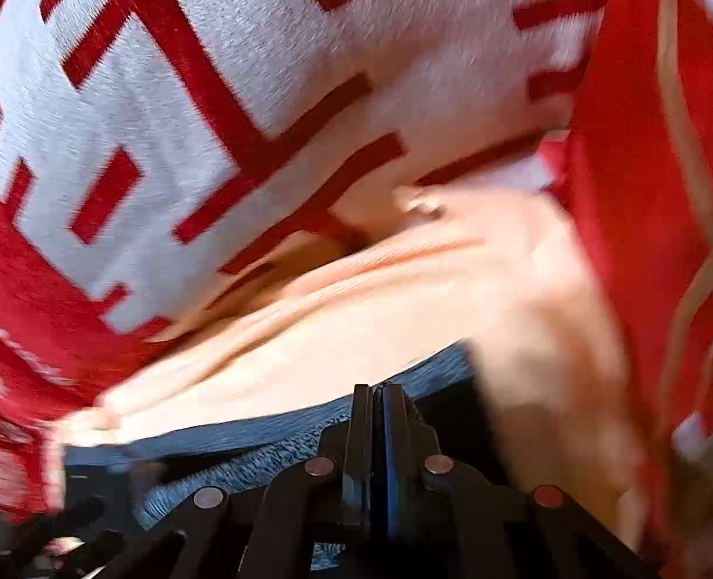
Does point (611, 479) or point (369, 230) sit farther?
point (369, 230)

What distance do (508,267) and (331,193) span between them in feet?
0.308

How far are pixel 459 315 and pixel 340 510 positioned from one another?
0.411 ft

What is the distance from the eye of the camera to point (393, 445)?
0.274ft

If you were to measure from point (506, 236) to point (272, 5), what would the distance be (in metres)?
0.146

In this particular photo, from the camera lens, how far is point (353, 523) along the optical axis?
63mm

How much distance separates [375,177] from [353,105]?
4.3cm

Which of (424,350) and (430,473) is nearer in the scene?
(430,473)

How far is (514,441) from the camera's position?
0.140 metres

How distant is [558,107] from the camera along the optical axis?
0.455 ft

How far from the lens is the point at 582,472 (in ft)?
0.388

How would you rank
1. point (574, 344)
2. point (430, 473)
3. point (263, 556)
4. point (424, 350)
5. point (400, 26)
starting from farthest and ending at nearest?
point (424, 350) > point (574, 344) > point (400, 26) > point (430, 473) > point (263, 556)

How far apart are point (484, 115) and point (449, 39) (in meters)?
0.045

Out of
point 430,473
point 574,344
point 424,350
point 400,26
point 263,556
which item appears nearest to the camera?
point 263,556

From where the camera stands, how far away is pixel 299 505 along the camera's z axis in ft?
0.208

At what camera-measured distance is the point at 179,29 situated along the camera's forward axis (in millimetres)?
89

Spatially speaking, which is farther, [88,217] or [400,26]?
[88,217]

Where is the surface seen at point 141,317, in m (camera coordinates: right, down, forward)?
(-0.153, 0.019, 0.220)

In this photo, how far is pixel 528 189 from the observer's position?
16.4 centimetres

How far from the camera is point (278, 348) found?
0.762ft

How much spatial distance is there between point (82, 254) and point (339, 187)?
16.0cm

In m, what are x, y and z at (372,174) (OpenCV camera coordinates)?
(0.007, -0.054, 0.162)

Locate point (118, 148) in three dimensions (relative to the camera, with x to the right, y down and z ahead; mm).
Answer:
(-106, -63, 122)
